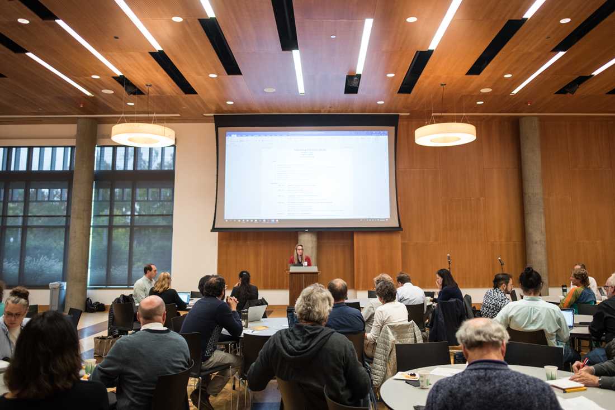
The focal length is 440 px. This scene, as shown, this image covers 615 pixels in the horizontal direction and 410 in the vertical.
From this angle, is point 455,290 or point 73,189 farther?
point 73,189

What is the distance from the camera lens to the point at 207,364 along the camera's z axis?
417cm

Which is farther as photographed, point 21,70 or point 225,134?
point 225,134

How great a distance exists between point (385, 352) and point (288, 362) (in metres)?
1.41

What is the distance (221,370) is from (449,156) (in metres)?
9.04

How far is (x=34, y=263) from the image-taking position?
11.8 meters

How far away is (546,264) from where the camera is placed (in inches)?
424

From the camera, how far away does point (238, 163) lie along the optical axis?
10.8 metres

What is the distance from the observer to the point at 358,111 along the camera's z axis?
1075cm

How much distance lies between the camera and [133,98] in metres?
9.88

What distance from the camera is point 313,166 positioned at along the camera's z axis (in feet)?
35.3

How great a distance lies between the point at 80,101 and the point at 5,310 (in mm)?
7868

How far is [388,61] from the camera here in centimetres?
781

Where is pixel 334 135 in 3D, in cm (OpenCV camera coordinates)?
(67, -172, 1083)

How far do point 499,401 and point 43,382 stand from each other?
1.75 meters

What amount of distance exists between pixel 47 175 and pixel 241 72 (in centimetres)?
713

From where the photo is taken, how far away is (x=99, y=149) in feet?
39.1

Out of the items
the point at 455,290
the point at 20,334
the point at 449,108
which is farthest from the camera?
the point at 449,108

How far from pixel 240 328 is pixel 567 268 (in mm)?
10060

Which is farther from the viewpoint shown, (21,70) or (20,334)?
(21,70)

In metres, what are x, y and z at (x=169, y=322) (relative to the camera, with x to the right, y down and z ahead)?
(-1.90, 1.61, 6.04)

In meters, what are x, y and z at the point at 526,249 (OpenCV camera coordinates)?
(5.57, 1.14, 11.16)

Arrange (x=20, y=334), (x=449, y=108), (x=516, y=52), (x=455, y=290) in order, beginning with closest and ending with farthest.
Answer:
1. (x=20, y=334)
2. (x=455, y=290)
3. (x=516, y=52)
4. (x=449, y=108)
